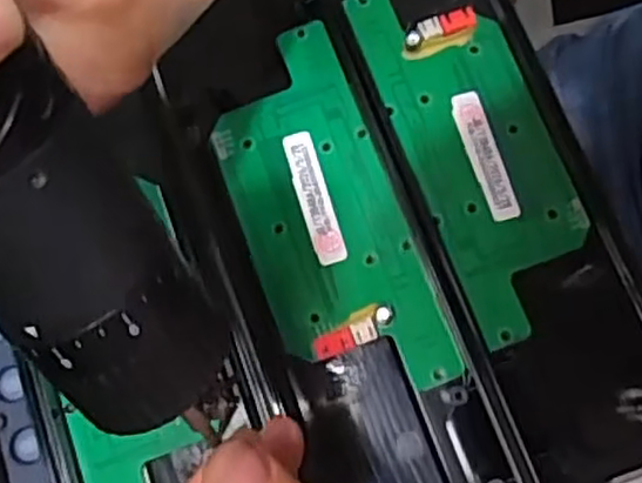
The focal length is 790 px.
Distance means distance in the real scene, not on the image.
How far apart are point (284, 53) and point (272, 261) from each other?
0.258 ft

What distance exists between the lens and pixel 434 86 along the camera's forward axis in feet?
0.94

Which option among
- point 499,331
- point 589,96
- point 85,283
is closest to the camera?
point 85,283

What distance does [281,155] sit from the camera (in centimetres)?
28.7

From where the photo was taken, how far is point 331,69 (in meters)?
0.29

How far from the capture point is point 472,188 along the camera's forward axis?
0.28 metres

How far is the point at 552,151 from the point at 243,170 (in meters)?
0.11

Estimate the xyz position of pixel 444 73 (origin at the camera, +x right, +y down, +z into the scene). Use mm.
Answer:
(46, -62, 289)

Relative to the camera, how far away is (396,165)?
28.1 centimetres

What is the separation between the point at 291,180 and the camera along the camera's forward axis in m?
0.28

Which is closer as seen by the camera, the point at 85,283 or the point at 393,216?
the point at 85,283

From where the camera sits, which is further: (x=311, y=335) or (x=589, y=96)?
(x=589, y=96)

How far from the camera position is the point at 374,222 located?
280mm

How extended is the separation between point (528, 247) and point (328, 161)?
77 mm

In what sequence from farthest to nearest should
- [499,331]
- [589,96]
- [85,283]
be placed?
[589,96]
[499,331]
[85,283]

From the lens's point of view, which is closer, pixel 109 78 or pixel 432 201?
pixel 109 78

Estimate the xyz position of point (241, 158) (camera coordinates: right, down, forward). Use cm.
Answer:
(-2.9, -3.0, 28.8)

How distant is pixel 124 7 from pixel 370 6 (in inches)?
6.58

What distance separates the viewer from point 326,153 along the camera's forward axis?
0.937 feet

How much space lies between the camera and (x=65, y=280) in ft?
0.45

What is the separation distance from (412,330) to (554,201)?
6.8cm

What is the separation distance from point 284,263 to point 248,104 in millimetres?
62

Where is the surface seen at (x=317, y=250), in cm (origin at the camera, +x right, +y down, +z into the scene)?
(-0.1, 0.3, 28.0)
